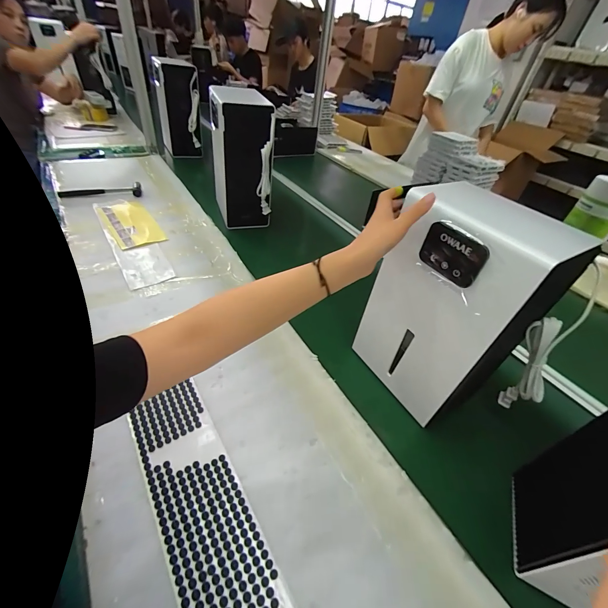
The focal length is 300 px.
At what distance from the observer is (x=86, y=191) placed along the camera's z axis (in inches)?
39.72

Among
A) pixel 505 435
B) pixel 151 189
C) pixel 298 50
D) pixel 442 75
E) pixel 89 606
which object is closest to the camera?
pixel 89 606

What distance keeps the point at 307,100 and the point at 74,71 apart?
131.0 centimetres

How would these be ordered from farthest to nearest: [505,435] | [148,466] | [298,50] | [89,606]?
[298,50] → [505,435] → [148,466] → [89,606]

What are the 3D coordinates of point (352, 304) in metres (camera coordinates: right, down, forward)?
(0.106, 0.001, 0.659)

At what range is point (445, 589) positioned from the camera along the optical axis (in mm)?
352

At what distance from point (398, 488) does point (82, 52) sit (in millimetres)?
2409

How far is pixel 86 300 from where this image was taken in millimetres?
648

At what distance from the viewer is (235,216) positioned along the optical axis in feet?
3.190

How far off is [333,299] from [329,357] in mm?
132

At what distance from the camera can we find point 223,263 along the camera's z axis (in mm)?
791

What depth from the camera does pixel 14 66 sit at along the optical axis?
146.1 centimetres

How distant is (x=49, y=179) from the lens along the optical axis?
1.093 metres

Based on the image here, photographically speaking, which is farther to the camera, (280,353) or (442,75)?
(442,75)

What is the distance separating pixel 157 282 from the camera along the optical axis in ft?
2.346

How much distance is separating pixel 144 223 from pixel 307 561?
0.934 meters

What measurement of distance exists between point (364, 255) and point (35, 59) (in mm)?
2151

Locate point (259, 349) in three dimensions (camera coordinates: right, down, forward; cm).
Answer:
(-8.8, 8.9, 58.6)

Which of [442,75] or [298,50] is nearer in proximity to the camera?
[442,75]

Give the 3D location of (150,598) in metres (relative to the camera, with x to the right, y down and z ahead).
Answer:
(-0.169, 0.323, 0.329)

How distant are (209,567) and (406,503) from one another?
0.263 m

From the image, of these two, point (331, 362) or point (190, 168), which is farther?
point (190, 168)

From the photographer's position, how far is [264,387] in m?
0.539
